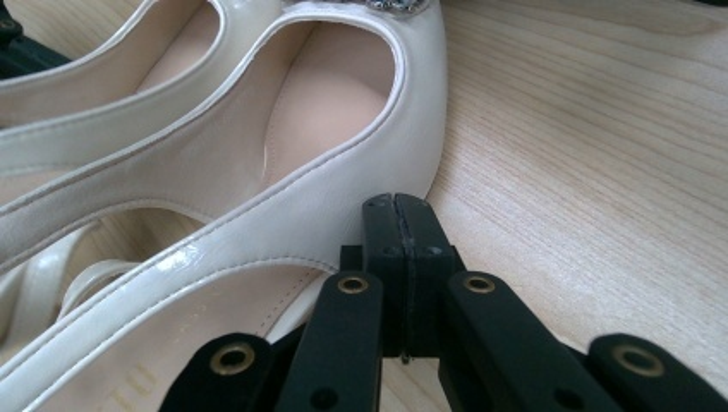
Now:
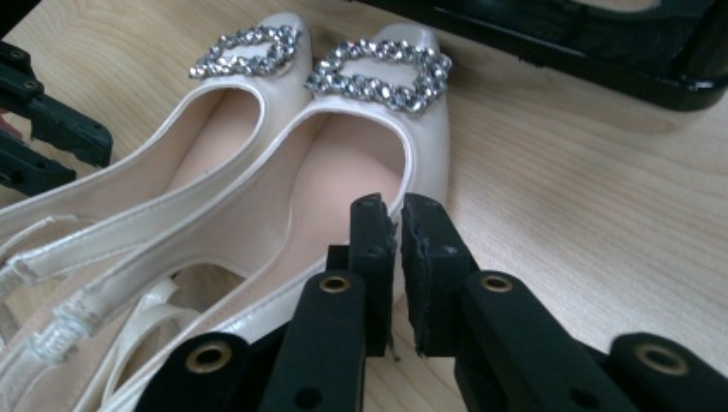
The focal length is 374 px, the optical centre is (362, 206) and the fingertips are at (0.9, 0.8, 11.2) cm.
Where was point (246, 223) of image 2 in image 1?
[213, 160]
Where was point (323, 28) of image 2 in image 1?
out of view
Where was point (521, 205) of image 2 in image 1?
[528, 129]
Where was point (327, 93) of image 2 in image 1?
[296, 1]
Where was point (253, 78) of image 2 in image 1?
out of view
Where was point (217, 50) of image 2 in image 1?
out of view
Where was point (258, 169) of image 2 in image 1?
[219, 98]
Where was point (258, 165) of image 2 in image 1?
[219, 94]
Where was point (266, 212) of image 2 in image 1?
[236, 150]
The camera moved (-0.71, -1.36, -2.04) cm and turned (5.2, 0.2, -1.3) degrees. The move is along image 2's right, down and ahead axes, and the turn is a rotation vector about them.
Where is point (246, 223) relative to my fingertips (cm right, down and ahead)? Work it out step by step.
Same point in image 1: (213, 160)
Lens distortion: small
Corrected for the turn = (213, 160) rotated by (-5.2, -0.2, 1.3) degrees = (213, 191)
Parallax in x = 213 - 246 = -33 px
Pixels from centre = 213 - 362 = -149 px
Depth = (focal length × move right - pixels from centre × move ahead) / parallax = (374 × (-0.71) - (-149) × (-2.04)) / (-33) = (-265.54 - 303.96) / (-33) = -569.5 / (-33) = 17.3 cm
Right of the camera = (x - centre x) × depth / focal length = (246 - 362) × 17.3 / 374 = -5.4 cm
Down from the camera = (y - centre y) × depth / focal length = (223 - 206) × 17.3 / 374 = 0.8 cm
Offset = (right, down, depth) - fingertips = (-5.4, 0.8, 17.3) - (0.9, 0.8, 11.2) = (-6.3, 0.0, 6.1) cm
Between the fingers? no
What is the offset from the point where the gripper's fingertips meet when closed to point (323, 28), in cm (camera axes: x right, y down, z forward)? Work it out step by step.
Same point in image 1: out of view, so can't triangulate
Estimated depth ≈ 23.6 cm
Right of the camera = (x - centre x) × depth / focal length = (323 - 362) × 23.6 / 374 = -2.5 cm
Down from the camera = (y - centre y) × depth / focal length = (28 - 206) × 23.6 / 374 = -11.2 cm
Offset = (right, down, depth) - fingertips = (-2.5, -11.2, 23.6) - (0.9, 0.8, 11.2) = (-3.4, -12.0, 12.4) cm
Between the fingers? no
